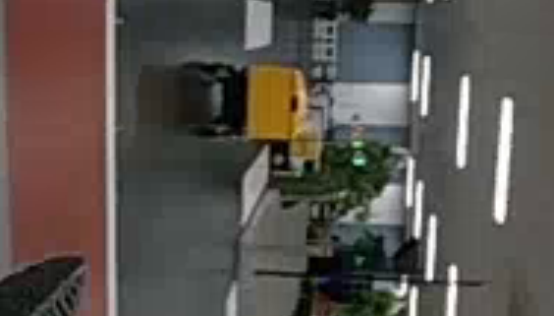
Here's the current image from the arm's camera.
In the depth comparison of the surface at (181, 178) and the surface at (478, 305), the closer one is the surface at (181, 178).
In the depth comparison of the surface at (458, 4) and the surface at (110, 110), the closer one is the surface at (110, 110).
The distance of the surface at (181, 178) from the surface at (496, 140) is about 386 centimetres.
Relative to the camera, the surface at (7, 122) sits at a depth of 225 centimetres.
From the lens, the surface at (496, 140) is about 680 centimetres away.
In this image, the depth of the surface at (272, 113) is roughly 485 centimetres.
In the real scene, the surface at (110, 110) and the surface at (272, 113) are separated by 190 centimetres, point to point.
